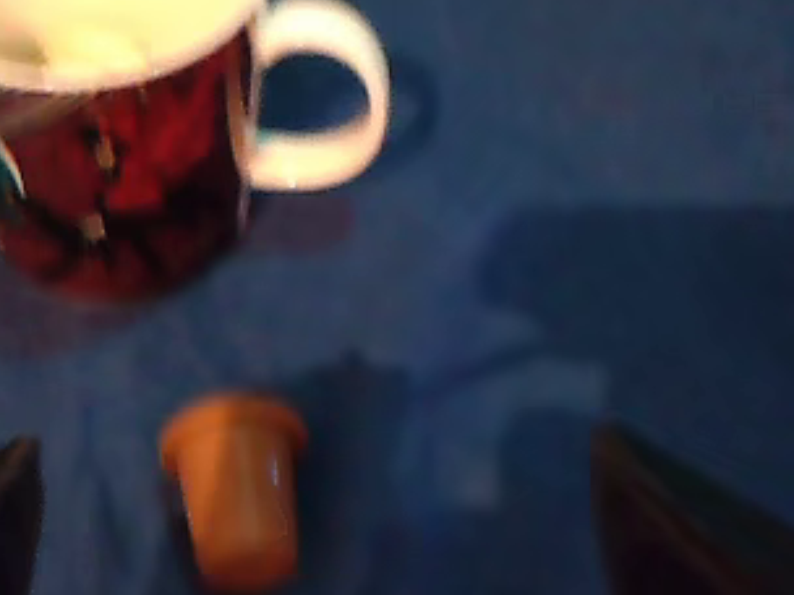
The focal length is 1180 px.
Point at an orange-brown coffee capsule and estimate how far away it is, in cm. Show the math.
Pixel: (238, 489)
Endpoints: (232, 392), (232, 593)
Apparent size = 593 - 392 = 201 px
Actual size ≈ 3.9 cm
Distance = focal length · actual size / apparent size = 1180 · 3.9 / 201 = 22.9 cm
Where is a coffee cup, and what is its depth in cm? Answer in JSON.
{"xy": [103, 71], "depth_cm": 23.0}
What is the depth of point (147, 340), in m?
0.279
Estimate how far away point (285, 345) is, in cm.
27.6
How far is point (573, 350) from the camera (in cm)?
27.3
